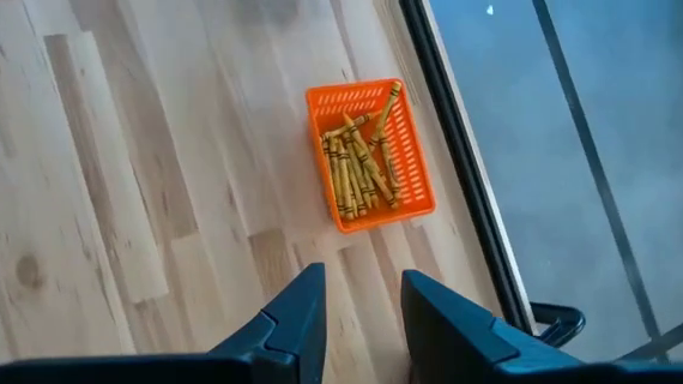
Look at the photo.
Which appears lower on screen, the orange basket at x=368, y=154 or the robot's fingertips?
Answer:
The robot's fingertips.
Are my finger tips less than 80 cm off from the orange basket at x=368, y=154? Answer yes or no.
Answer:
Yes.
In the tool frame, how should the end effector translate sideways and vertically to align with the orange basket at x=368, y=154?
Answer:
2.7 cm right, 3.4 cm down.
